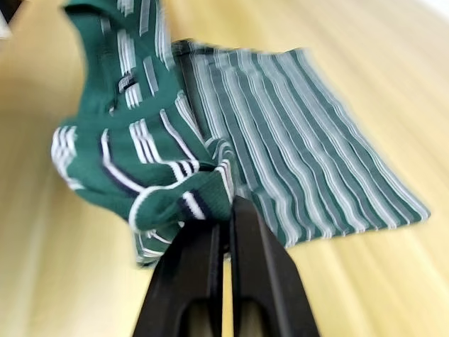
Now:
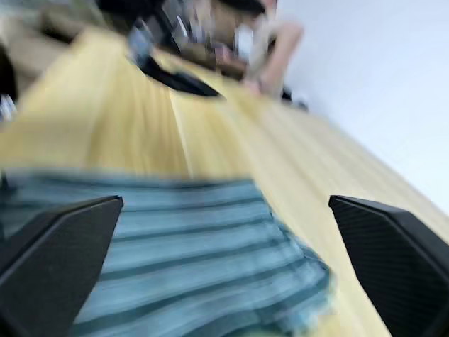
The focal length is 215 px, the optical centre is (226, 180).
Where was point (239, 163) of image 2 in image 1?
[247, 37]
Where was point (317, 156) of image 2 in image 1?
[353, 20]
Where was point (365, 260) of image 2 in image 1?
on the gripper
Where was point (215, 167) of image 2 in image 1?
[218, 43]
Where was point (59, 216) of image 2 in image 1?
on the gripper
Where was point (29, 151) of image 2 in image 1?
[44, 51]
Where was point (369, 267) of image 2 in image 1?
on the gripper
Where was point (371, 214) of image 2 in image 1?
on the gripper
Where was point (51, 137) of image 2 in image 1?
[59, 39]
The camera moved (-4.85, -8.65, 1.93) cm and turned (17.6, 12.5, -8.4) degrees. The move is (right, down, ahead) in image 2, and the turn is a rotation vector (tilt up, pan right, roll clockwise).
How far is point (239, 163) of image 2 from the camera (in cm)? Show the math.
Match in image 1: (247, 37)
Lens distortion: small
With the camera's turn undone = (247, 37) rotated by (-17.6, -12.5, 8.4) degrees = (214, 119)
Disparity in y = 119 - 163 = -44 px
Pixels from centre = 119 - 180 = -61 px
Depth = (focal length · move down - pixels from centre · move ahead) / disparity = (215 · (-8.65) - (-61) · 1.93) / (-44) = (-1859.75 - (-117.73)) / (-44) = -1742.02 / (-44) = 39.6 cm
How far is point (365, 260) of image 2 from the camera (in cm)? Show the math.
Match in image 1: it moves with the camera, so can't triangulate
Depth ≈ 7.5 cm
